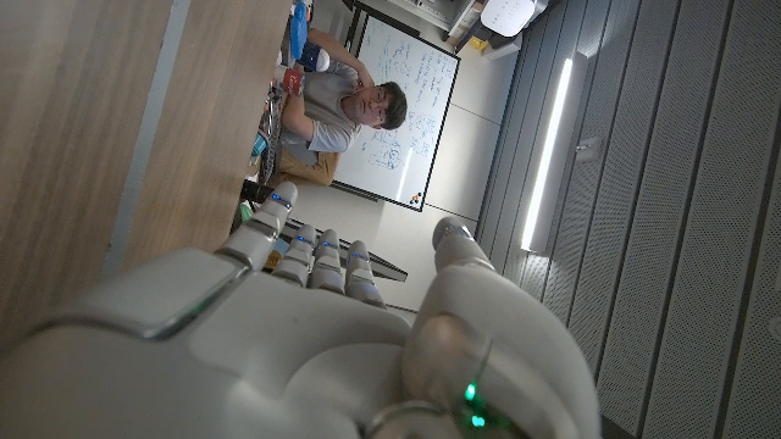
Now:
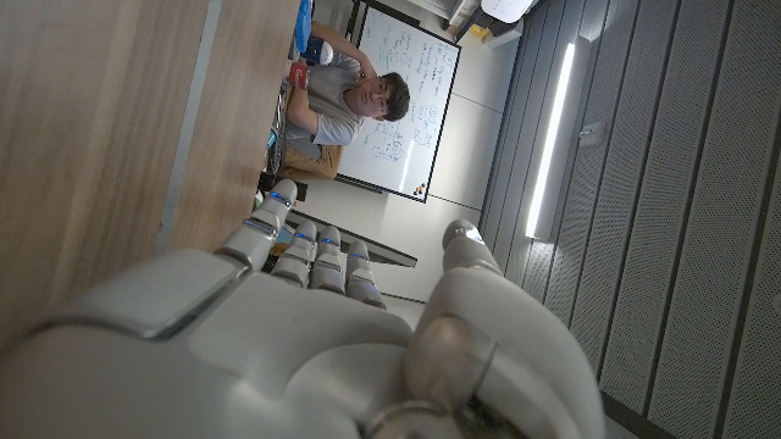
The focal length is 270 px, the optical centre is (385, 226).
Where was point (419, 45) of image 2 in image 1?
[418, 56]
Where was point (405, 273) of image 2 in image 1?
[396, 285]
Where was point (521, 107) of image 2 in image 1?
[519, 119]
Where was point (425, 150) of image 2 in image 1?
[422, 159]
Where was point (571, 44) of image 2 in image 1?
[569, 59]
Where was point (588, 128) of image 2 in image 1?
[585, 143]
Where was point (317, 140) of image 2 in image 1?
[313, 147]
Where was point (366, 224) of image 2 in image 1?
[361, 232]
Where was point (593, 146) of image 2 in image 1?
[589, 160]
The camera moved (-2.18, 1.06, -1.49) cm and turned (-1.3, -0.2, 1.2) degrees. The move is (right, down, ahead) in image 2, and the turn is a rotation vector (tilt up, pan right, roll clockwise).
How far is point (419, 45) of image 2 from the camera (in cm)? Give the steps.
In image 1: (418, 56)
Lens distortion: small, but non-square pixels can throw off triangulation
Depth by eye ≈ 199.7 cm
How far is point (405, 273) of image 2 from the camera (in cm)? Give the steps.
In image 1: (396, 285)
Lens distortion: small
Corrected for the turn = (396, 285) rotated by (1.3, 0.2, -1.2) degrees = (398, 278)
Parallax in x = 398 − 405 = -7 px, too small to triangulate
Depth by eye ≈ 233.3 cm
